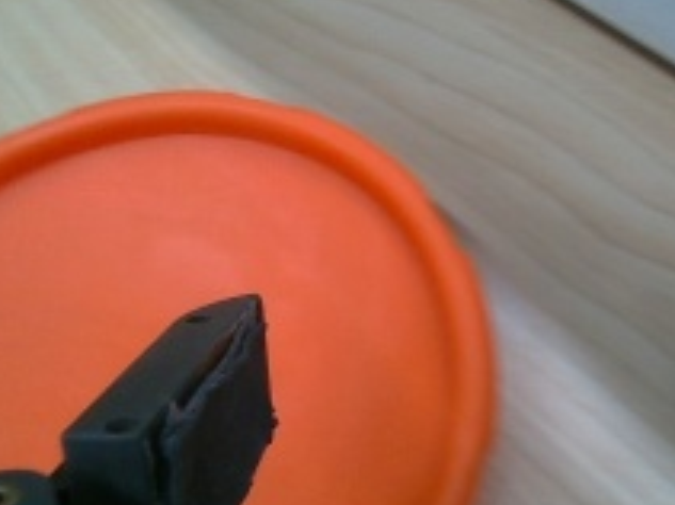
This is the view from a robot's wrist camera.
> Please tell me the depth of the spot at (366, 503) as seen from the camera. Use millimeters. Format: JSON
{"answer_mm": 121}
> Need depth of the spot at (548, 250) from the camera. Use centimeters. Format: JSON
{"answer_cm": 15.7}
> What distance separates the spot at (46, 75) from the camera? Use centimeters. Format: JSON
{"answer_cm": 22.7}
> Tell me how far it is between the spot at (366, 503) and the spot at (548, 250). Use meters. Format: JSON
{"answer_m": 0.072}
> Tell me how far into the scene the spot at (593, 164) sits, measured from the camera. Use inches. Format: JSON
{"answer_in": 6.6}
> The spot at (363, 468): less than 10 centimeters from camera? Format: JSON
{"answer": false}
